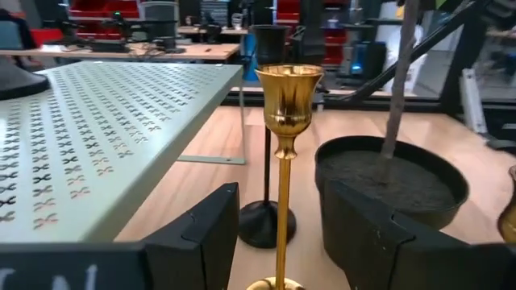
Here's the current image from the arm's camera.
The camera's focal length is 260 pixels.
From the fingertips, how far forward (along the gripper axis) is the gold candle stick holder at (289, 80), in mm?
About 15 mm.
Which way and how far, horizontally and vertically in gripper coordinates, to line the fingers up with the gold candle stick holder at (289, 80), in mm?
Right 2 mm, up 44 mm.
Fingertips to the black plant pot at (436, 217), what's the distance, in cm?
About 13.3 cm.
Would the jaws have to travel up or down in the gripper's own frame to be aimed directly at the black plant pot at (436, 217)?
Down.
